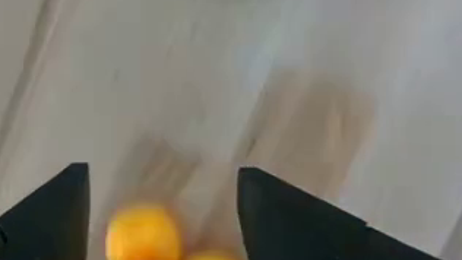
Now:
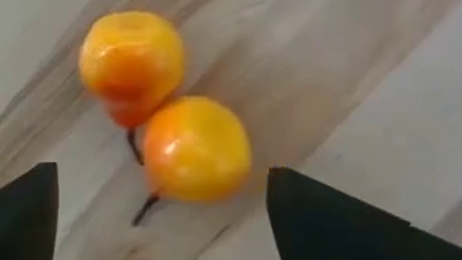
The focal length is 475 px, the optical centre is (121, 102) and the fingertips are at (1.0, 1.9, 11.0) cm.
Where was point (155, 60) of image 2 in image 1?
[158, 247]
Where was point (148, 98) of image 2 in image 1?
out of view
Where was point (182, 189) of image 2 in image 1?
out of view
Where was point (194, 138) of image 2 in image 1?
out of view
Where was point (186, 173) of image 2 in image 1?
out of view
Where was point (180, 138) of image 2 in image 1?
out of view
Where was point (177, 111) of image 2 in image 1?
out of view
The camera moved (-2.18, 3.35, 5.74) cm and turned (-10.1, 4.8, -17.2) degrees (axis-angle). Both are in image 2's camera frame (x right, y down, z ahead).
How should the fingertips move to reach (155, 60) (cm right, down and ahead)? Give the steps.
Match in image 1: (158, 247)
Lens distortion: small
Corrected for the turn = (158, 247) rotated by (10.1, -4.8, 17.2) degrees = (87, 159)
Disparity in y = 159 − 60 = 99 px
Pixels from centre = 159 − 102 = 57 px
Depth = (focal length × move down − pixels from centre × move ahead) ÷ disparity = (475 × 3.35 − 57 × 5.74) ÷ 99 = (1591.25 − 327.18) ÷ 99 = 1264.07 ÷ 99 = 12.8 cm
Right of the camera = (x − centre x) × depth ÷ focal length = (155 − 121) × 12.8 ÷ 475 = 0.9 cm
Down from the camera = (y − centre y) × depth ÷ focal length = (60 − 102) × 12.8 ÷ 475 = -1.1 cm
From the fingertips = (right, down, depth) − fingertips = (0.9, -1.1, 12.8) − (1.0, 1.9, 11.0) = (-0.1, -3.0, 1.8) cm
Between the fingers? no
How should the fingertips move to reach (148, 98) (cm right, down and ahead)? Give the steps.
Match in image 1: out of view, so can't triangulate
Estimated depth ≈ 13.0 cm
Right of the camera = (x − centre x) × depth ÷ focal length = (148 − 121) × 13.0 ÷ 475 = 0.7 cm
Down from the camera = (y − centre y) × depth ÷ focal length = (98 − 102) × 13.0 ÷ 475 = -0.1 cm
From the fingertips = (right, down, depth) − fingertips = (0.7, -0.1, 13.0) − (1.0, 1.9, 11.0) = (-0.3, -2.0, 2.0) cm
Between the fingers? no
